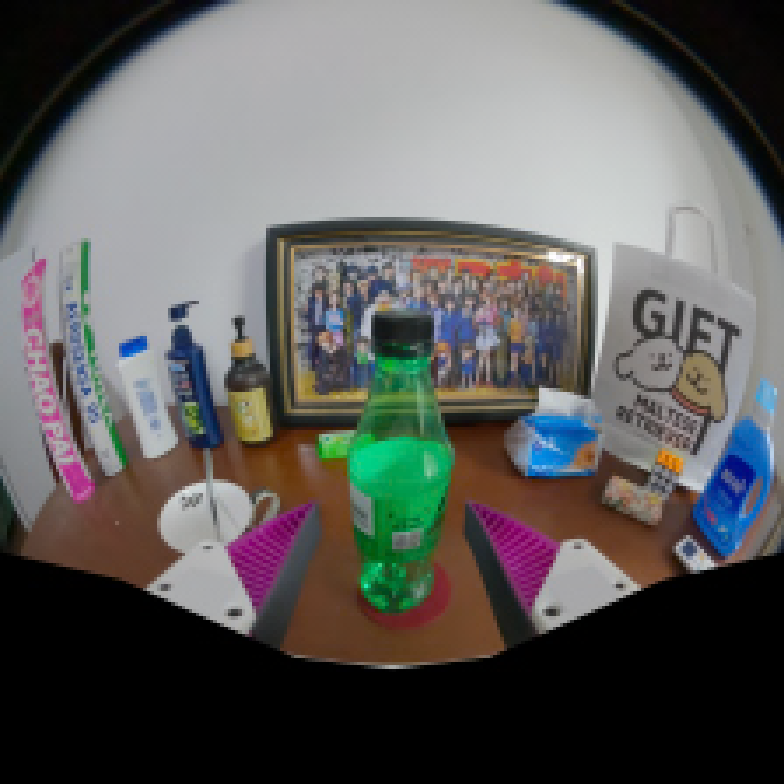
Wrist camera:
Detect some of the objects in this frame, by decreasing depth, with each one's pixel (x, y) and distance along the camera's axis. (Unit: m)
- framed group photo: [512, 313], 0.506 m
- brown pump bottle: [246, 383], 0.423 m
- blue detergent bottle: [187, 365], 0.389 m
- blue tissue pack: [551, 446], 0.385 m
- red round coaster: [425, 610], 0.224 m
- white cup: [187, 519], 0.223 m
- green plastic bottle: [400, 456], 0.150 m

